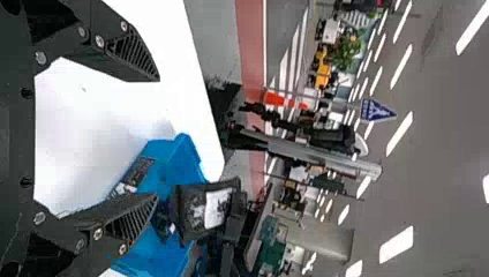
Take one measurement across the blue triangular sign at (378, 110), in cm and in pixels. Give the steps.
Actual size ≈ 42.4 cm
Endpoints: (361, 110), (391, 110)
Size in pixels = 391 - 361 = 30 px
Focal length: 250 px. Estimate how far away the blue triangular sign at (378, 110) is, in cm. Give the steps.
Distance = focal length · actual size / size in pixels = 250 · 42.4 / 30 = 353.3 cm
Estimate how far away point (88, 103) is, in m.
0.333
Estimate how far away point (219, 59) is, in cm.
235.4
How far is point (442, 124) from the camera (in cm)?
365.7
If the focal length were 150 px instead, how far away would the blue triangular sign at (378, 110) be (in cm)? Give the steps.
Distance = focal length · actual size / size in pixels = 150 · 42.4 / 30 = 212.0 cm
